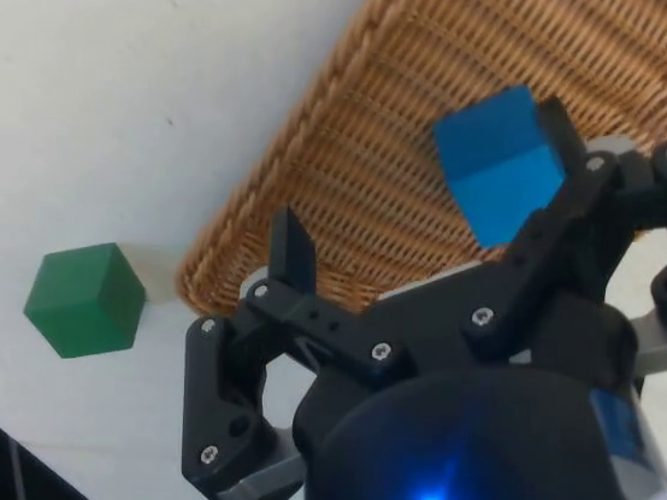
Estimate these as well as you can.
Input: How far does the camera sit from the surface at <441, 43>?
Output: Its depth is about 358mm.
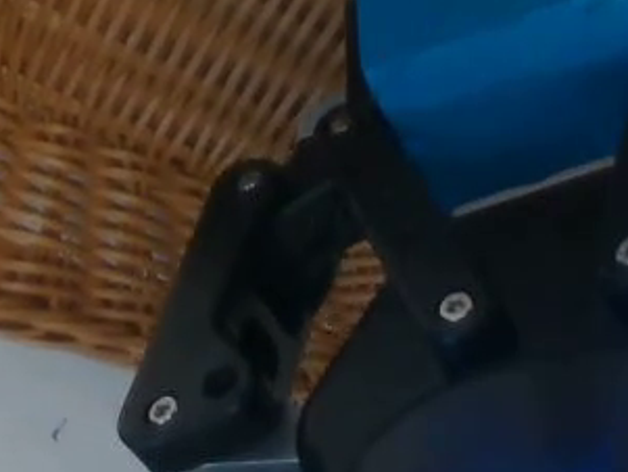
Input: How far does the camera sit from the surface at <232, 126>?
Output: Its depth is about 342mm.
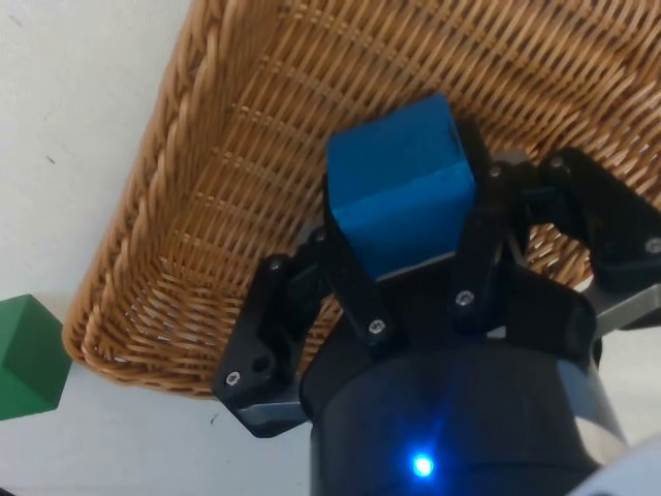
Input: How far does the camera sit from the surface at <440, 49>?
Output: Its depth is about 250mm.
